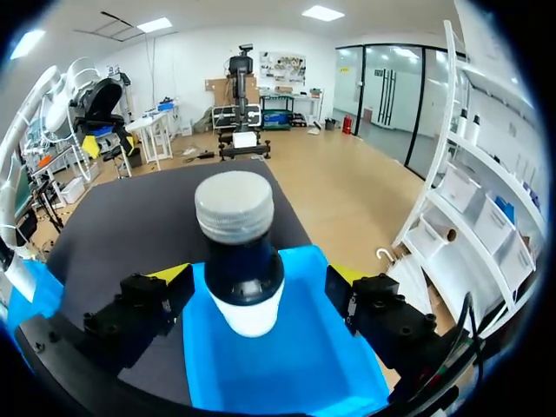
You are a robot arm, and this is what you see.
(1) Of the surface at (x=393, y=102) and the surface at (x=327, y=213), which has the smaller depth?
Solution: The surface at (x=327, y=213)
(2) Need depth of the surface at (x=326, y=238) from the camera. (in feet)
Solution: Approx. 4.6 feet
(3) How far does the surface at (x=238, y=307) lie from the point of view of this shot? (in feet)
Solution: Approx. 0.4 feet
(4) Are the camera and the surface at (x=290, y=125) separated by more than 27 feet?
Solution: No
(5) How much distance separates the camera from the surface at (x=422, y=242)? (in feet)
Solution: Approx. 3.0 feet
